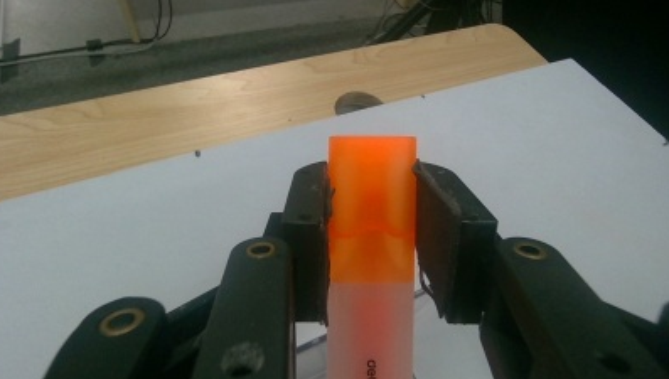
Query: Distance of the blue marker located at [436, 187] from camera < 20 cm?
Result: Not visible
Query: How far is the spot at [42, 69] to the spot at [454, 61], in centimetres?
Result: 140.4 cm
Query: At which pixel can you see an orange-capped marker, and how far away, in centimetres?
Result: [373, 196], 10.1 cm
